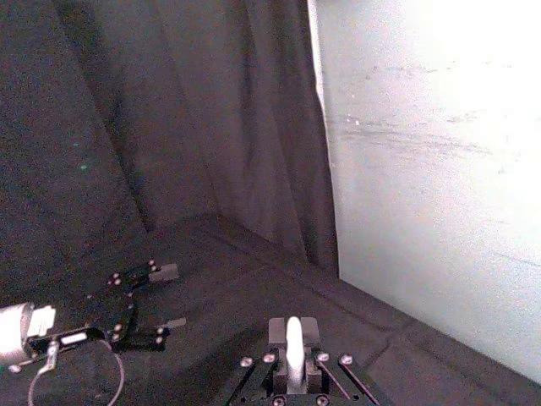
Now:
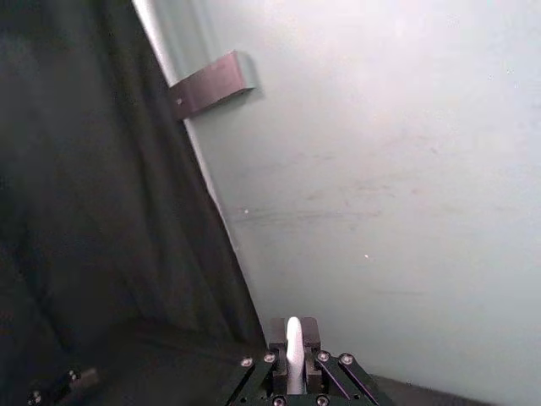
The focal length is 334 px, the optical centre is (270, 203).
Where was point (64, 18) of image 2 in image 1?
out of view
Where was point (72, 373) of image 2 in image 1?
[152, 263]
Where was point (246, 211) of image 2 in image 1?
[357, 123]
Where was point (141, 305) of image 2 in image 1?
[221, 202]
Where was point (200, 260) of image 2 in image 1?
[290, 168]
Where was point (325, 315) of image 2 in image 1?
[420, 263]
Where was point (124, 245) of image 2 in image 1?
[214, 135]
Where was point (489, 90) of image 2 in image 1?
out of view
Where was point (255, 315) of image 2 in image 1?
[335, 240]
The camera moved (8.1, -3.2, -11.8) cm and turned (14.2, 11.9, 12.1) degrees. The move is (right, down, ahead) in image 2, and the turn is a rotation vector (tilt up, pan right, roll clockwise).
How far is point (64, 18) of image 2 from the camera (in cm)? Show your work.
In image 1: out of view, so can't triangulate
Depth by eye ≈ 81.4 cm
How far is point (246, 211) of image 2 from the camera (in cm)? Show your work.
In image 1: (357, 123)
Lens distortion: small
Without the rotation = (357, 123) rotated by (-14.2, -11.9, -12.1) degrees = (275, 200)
Disparity in x = 275 − 246 = 29 px
Pixels from centre = 275 − 270 = 5 px
Depth = (focal length × move right − pixels from centre × move ahead) / disparity = (334 × 8.1 − 5 × (-11.8)) / 29 = (2705.4 − (-59)) / 29 = 2764.4 / 29 = 95.3 cm
